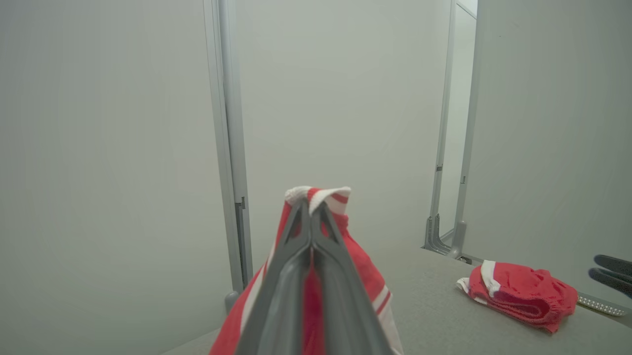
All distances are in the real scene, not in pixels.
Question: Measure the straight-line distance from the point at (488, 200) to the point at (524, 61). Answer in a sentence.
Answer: From the point at (488, 200) to the point at (524, 61) it is 0.538 m.

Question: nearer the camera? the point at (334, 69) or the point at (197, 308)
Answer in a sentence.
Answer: The nearer to the camera, of the point at (334, 69) and the point at (197, 308), is the point at (197, 308).

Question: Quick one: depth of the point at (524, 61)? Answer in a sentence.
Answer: By my estimate, the point at (524, 61) is 0.829 m from the camera.

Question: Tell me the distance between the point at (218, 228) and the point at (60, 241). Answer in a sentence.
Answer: The point at (60, 241) lies at a distance from the point at (218, 228) of about 0.298 m.

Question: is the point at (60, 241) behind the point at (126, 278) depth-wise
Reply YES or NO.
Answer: NO.

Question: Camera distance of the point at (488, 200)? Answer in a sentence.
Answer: From the viewpoint of this photo, the point at (488, 200) is 1.009 m away.

